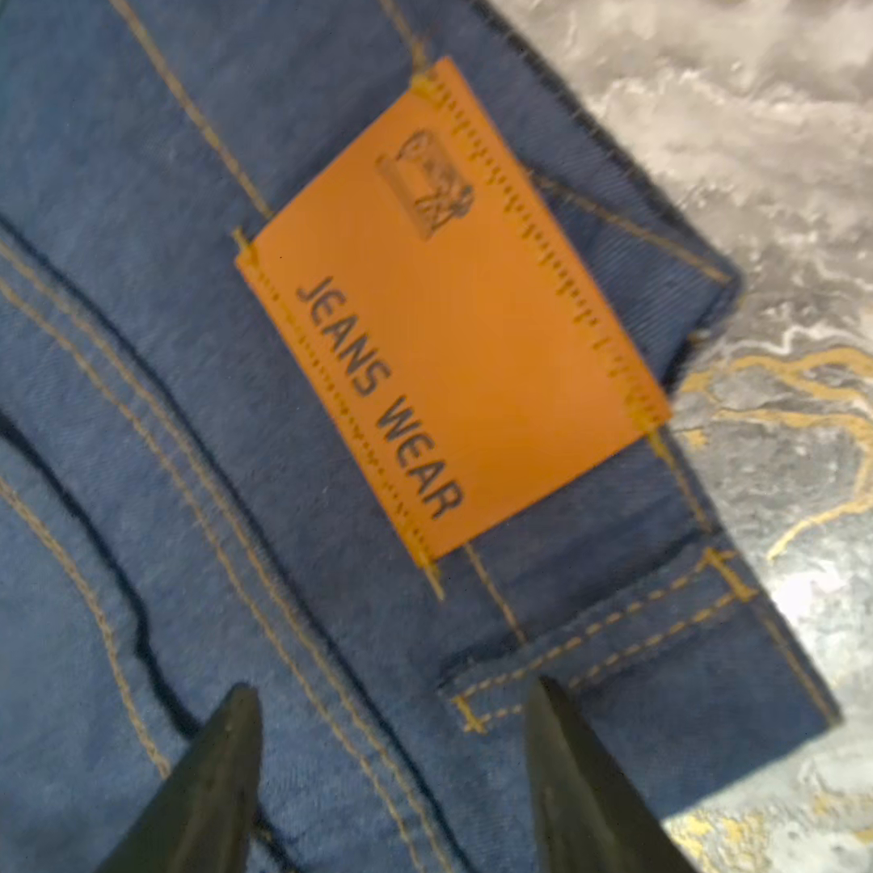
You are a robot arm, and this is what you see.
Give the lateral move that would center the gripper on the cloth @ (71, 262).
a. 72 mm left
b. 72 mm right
a
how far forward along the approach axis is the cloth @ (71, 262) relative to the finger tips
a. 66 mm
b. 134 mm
a
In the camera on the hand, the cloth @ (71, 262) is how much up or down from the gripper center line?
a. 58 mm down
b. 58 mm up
b
